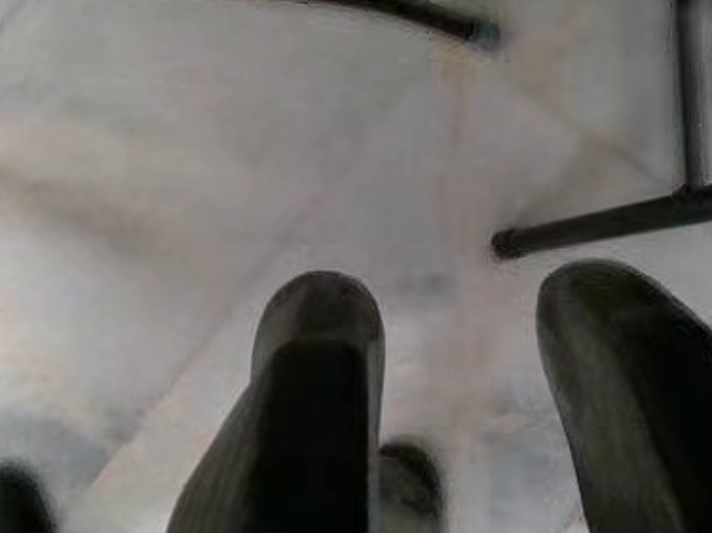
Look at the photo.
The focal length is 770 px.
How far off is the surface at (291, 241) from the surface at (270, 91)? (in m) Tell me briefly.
Looks like 0.130 m.

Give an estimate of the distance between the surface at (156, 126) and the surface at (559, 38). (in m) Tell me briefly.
It's about 0.344 m.

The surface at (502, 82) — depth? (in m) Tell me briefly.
About 0.629 m from the camera.

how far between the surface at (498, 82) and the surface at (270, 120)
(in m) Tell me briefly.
Roughly 0.192 m.

